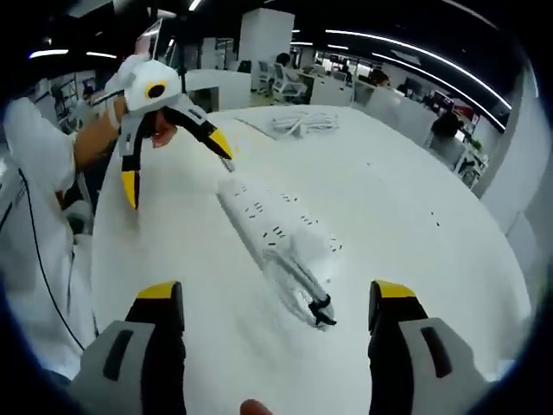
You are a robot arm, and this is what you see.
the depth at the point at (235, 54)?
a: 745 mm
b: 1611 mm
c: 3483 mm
c
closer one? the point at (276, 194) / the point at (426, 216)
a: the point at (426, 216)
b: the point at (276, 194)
b
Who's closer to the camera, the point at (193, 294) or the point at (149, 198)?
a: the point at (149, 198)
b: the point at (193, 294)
b
